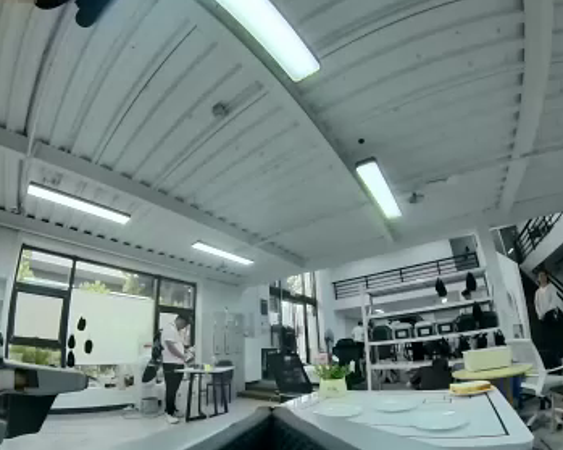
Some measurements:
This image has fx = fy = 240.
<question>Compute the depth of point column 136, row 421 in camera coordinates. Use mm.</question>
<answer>Looks like 2342 millimetres.</answer>
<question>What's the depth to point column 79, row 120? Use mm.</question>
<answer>1828 millimetres from the camera.</answer>
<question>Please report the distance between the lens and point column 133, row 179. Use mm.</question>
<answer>The camera is 2636 millimetres from point column 133, row 179.</answer>
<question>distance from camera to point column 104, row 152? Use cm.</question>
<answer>Approximately 220.1 centimetres.</answer>
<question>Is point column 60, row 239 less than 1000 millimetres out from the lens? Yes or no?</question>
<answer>No</answer>
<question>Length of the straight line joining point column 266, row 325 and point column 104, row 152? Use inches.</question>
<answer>Best guess: 204.5 inches.</answer>
